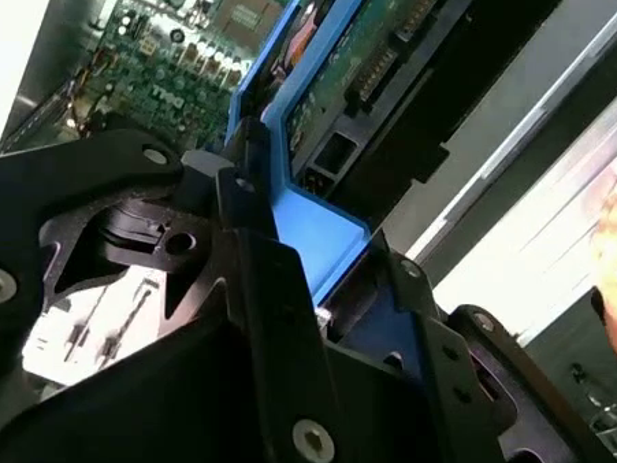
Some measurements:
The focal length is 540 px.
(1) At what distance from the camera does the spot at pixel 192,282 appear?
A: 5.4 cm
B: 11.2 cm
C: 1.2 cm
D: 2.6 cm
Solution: B: 11.2 cm
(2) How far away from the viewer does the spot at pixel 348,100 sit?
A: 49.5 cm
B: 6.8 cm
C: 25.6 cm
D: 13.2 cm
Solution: D: 13.2 cm
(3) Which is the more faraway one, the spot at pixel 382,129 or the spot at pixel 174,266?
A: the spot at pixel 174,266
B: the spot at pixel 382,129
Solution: B: the spot at pixel 382,129
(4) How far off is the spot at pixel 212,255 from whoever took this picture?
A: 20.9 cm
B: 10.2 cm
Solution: B: 10.2 cm
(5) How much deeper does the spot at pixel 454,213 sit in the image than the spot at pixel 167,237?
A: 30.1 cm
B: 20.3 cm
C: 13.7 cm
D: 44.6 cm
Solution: B: 20.3 cm
